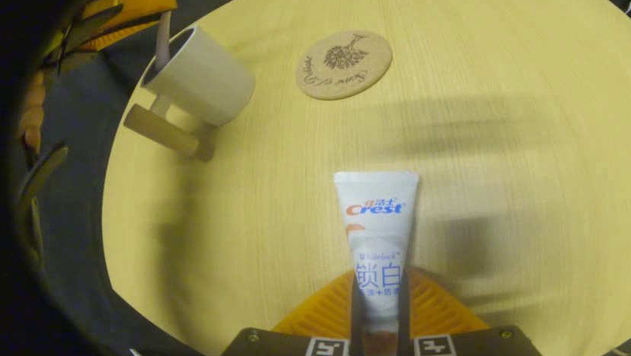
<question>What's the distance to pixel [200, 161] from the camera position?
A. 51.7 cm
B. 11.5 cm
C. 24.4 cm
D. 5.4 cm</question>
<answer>C</answer>
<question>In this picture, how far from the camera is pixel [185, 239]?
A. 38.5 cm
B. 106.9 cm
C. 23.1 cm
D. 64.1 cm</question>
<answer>C</answer>
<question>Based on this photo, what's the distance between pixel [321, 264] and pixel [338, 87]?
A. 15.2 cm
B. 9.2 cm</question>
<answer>A</answer>
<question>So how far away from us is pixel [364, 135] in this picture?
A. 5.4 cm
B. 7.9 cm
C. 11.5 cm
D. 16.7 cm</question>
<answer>D</answer>
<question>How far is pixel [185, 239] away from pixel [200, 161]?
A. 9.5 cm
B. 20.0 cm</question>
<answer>A</answer>
